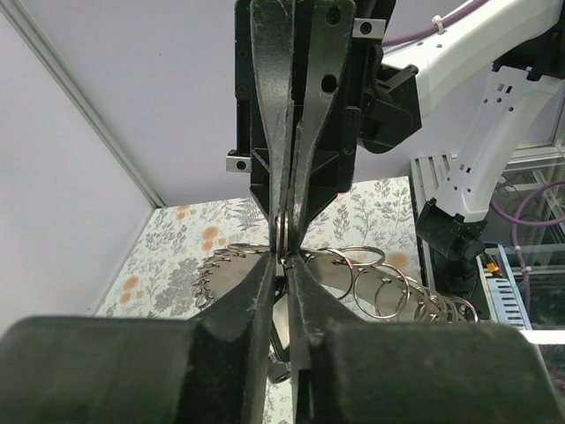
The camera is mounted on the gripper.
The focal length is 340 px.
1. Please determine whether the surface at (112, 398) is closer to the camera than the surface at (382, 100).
yes
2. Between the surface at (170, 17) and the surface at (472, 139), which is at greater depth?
surface at (170, 17)
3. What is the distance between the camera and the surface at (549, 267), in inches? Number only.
21.2
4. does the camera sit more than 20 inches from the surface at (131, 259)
yes
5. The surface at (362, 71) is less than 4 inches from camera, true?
no
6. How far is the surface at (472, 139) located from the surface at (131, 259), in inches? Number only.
31.6
